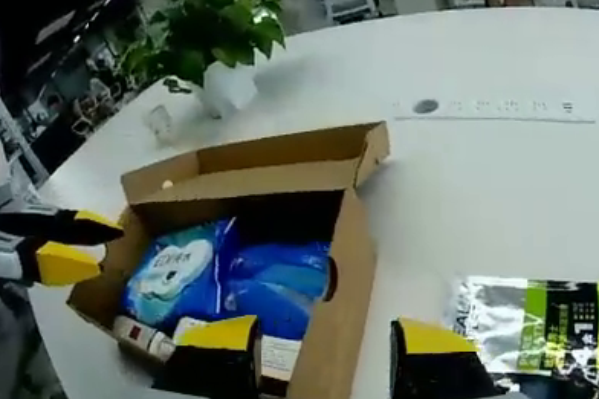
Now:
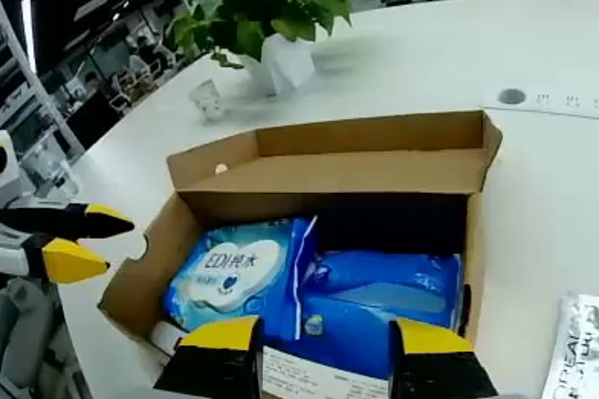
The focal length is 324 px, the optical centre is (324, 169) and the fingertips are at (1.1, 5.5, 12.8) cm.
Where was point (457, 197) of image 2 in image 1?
[335, 193]
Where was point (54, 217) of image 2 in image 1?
[44, 222]
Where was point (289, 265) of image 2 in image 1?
[213, 256]
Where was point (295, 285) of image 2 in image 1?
[216, 271]
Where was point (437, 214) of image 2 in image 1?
[323, 208]
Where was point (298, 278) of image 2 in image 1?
[220, 266]
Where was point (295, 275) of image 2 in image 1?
[216, 264]
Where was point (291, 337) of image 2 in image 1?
[213, 312]
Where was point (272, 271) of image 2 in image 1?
[202, 263]
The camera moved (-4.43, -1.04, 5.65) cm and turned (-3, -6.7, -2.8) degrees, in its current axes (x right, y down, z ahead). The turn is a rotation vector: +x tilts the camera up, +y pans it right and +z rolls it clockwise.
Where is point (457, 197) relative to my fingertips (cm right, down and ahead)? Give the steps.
In image 1: (335, 193)
Lens distortion: too large to triangulate
Depth ~ 18.3 cm
Right of the camera ~ 8.0 cm
Down from the camera ~ 1.7 cm
From the fingertips = (right, down, depth) - fingertips = (8.0, 1.7, 18.3) - (1.1, 5.5, 12.8) = (6.9, -3.8, 5.5) cm
Would closing now pinch that exact spot? no
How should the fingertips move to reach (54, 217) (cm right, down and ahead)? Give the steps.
In image 1: (44, 222)
Lens distortion: too large to triangulate
Depth ~ 20.8 cm
Right of the camera ~ -23.7 cm
Down from the camera ~ 4.3 cm
From the fingertips = (right, down, depth) - fingertips = (-23.7, 4.3, 20.8) - (1.1, 5.5, 12.8) = (-24.8, -1.2, 8.0) cm
Would closing now pinch that exact spot? no
